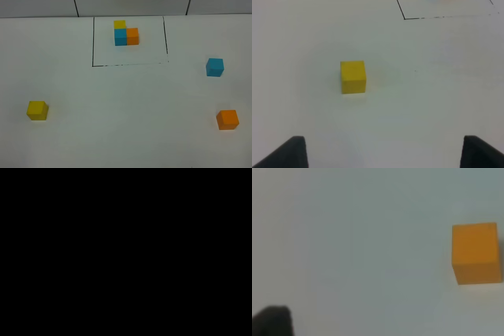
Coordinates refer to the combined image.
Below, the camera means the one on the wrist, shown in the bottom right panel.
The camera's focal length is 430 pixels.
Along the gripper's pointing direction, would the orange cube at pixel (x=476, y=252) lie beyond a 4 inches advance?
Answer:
Yes.
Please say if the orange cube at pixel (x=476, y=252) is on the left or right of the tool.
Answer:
Right.
